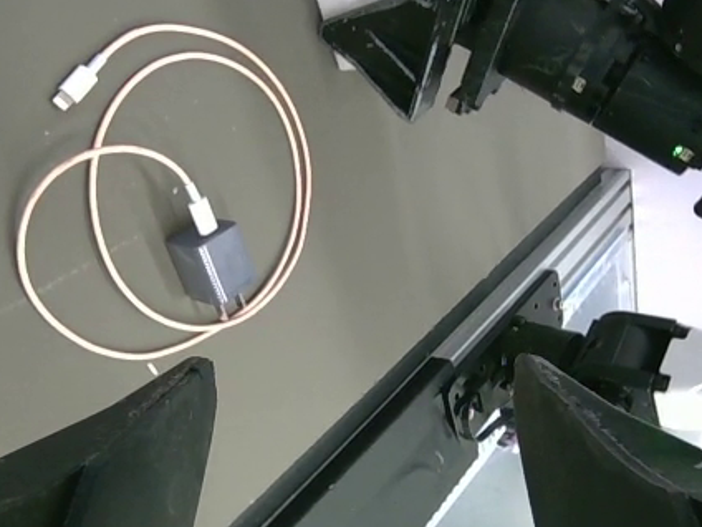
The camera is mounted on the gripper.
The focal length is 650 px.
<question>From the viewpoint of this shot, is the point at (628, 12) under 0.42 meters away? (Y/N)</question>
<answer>Y</answer>
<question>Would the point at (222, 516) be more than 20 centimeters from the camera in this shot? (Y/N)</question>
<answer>Y</answer>
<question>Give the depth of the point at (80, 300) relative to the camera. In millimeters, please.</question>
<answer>292 millimeters</answer>
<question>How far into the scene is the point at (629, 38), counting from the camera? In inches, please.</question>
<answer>11.4 inches</answer>
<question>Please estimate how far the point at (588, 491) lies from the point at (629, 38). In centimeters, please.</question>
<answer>25.3 centimeters</answer>
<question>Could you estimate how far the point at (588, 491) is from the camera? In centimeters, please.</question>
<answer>9.4 centimeters</answer>
